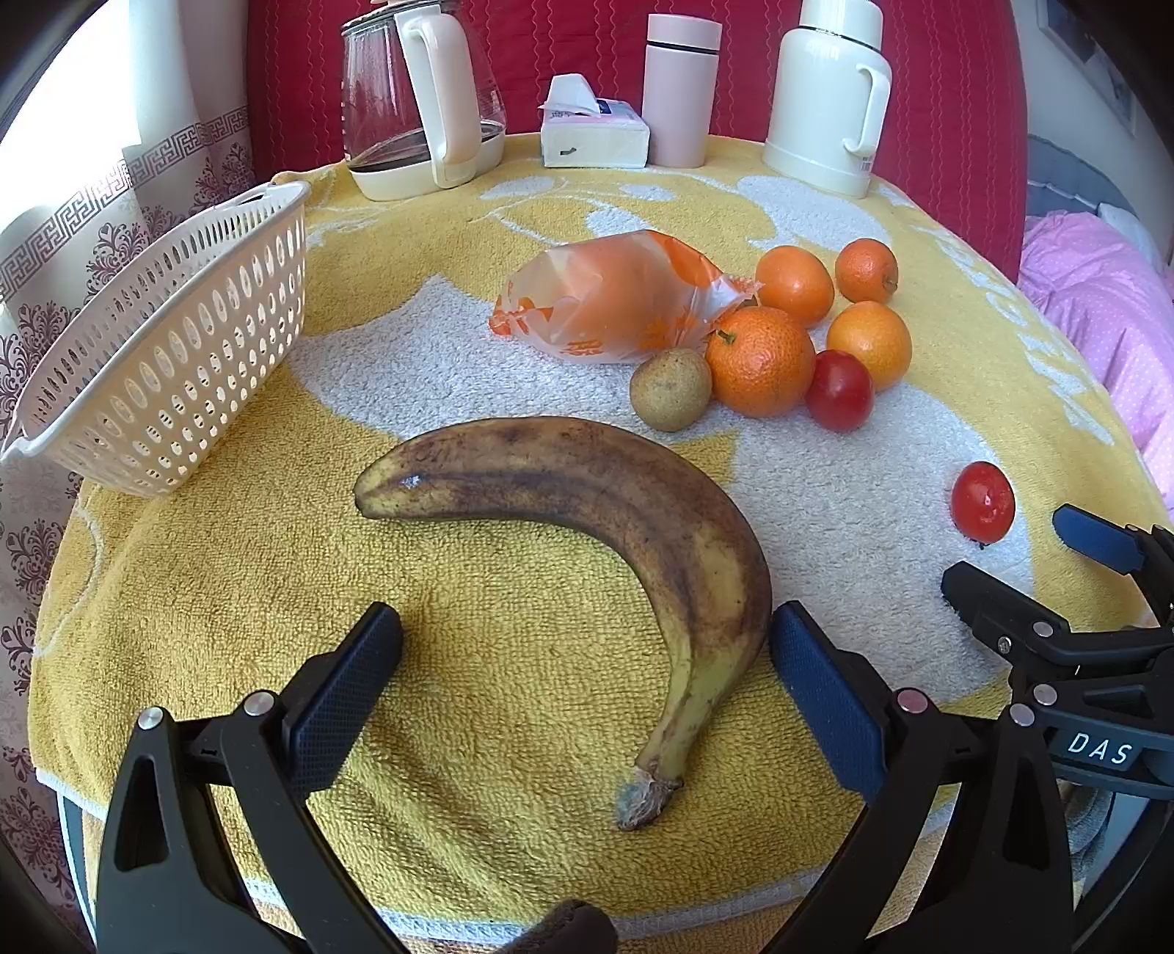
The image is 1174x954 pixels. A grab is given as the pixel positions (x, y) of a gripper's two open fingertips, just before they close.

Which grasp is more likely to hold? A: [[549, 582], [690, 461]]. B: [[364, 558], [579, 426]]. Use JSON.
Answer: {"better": "A", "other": "blocked"}

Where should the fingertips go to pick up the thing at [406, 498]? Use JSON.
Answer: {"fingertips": [[517, 613], [724, 452]]}

